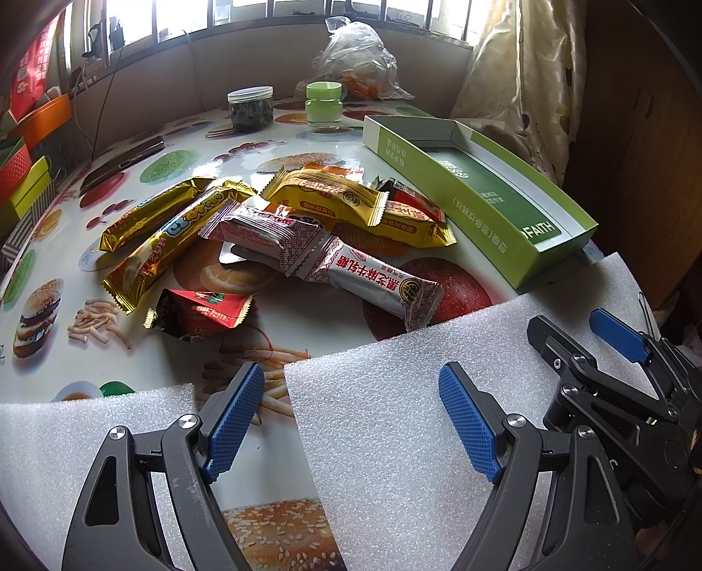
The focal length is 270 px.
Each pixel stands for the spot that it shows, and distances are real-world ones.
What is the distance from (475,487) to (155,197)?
0.285 m

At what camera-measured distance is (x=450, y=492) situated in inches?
3.34

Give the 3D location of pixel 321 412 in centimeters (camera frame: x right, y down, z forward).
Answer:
(-1.2, 5.0, 10.7)

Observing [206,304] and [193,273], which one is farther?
[193,273]

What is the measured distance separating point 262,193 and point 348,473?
165mm

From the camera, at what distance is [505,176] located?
0.883ft

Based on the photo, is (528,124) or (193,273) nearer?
(193,273)

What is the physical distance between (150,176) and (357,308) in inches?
12.24

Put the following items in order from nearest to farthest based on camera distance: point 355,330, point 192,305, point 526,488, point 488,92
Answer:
point 526,488 < point 192,305 < point 355,330 < point 488,92

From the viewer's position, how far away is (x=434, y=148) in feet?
0.983

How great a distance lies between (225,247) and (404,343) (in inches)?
5.10

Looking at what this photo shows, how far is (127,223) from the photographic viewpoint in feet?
0.518

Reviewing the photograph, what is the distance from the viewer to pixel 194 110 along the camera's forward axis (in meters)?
0.447

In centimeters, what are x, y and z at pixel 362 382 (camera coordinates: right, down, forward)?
(0.6, 3.9, 11.6)

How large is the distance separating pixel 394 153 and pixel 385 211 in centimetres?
11.6

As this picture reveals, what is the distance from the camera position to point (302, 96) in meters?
0.445

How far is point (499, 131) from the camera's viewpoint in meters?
0.525

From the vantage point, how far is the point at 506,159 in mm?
258

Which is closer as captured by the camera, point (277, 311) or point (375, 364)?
point (375, 364)

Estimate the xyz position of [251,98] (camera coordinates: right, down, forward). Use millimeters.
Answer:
(-139, -280, 291)

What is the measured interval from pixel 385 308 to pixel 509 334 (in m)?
0.075

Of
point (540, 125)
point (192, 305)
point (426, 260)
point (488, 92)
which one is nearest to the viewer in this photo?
point (192, 305)

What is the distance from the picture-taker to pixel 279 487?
89 millimetres
